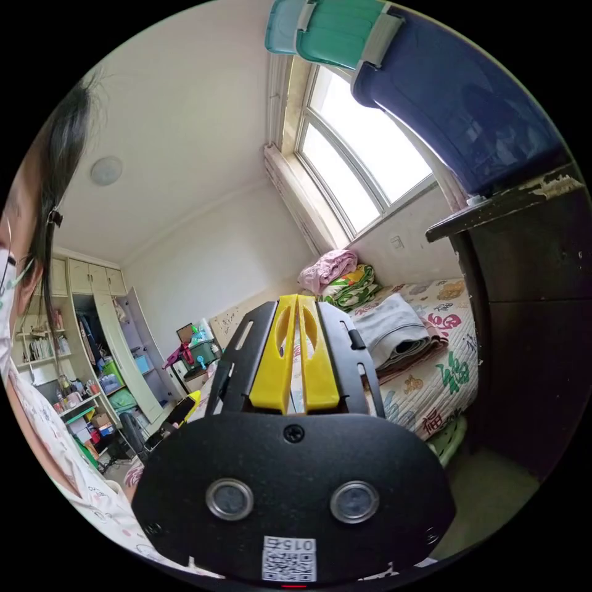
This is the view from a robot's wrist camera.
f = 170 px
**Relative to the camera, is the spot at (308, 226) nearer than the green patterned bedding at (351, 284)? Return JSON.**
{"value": false}

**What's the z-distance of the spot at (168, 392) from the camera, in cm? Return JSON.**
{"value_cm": 269.0}

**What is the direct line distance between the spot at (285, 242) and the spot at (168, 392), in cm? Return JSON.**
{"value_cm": 374.7}

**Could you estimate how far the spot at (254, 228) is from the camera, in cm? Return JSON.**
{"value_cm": 301.0}

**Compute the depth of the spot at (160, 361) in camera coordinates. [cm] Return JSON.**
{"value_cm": 267.0}

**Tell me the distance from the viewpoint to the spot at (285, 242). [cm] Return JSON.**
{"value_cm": 302.4}

